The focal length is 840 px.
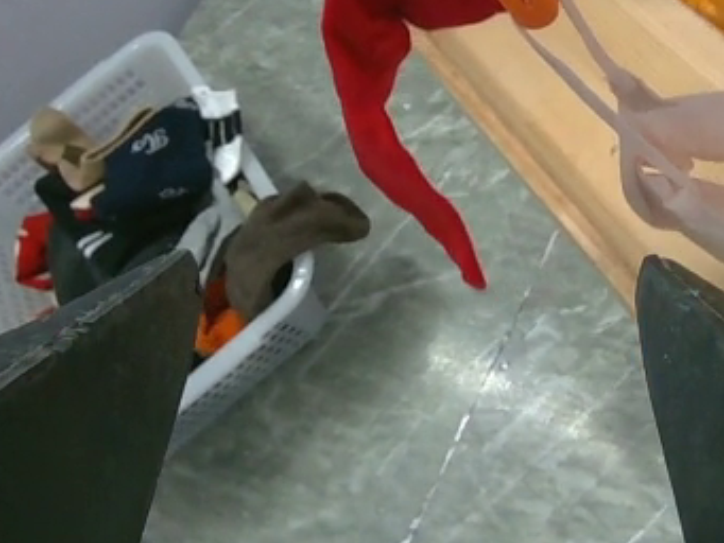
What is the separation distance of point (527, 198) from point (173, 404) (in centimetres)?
52.4

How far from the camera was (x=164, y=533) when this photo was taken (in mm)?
669

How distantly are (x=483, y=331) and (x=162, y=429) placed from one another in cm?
48.8

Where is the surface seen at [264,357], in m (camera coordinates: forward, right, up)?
(0.624, -0.069, -0.061)

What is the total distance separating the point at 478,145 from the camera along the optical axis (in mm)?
677

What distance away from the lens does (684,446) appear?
119 millimetres

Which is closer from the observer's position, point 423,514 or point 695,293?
point 695,293

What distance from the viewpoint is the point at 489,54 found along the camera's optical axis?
2.312 feet

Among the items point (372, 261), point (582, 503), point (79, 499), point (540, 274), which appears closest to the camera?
point (79, 499)

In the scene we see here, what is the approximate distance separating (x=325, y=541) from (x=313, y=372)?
0.409ft

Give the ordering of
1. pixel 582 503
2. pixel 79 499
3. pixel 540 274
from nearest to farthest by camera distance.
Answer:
1. pixel 79 499
2. pixel 582 503
3. pixel 540 274

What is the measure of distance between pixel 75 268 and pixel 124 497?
1.915 feet

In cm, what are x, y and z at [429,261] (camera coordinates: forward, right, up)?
(65.6, 5.4, 0.8)

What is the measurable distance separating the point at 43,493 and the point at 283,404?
0.57 meters

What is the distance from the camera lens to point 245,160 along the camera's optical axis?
0.63 m

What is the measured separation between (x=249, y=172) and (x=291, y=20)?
0.28 meters

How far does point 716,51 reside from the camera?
1.986 ft

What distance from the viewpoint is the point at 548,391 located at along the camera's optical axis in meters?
0.57

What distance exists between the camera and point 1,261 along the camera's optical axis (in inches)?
30.59

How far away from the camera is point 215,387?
2.001 feet

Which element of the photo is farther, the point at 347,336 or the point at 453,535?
the point at 347,336

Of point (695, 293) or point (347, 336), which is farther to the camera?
point (347, 336)

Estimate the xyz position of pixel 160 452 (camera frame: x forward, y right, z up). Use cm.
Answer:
(14.0, -3.2, -2.8)
